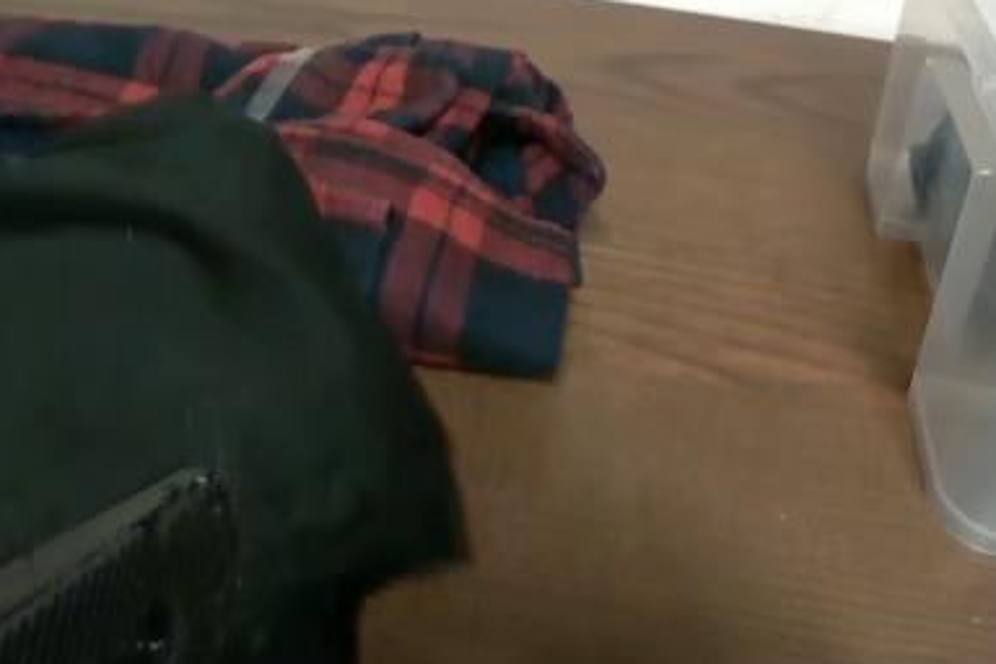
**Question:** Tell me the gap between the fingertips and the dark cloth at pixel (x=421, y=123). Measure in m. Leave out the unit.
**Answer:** 0.261

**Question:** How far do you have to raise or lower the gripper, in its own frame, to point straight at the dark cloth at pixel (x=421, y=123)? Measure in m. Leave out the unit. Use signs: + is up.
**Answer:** -0.043

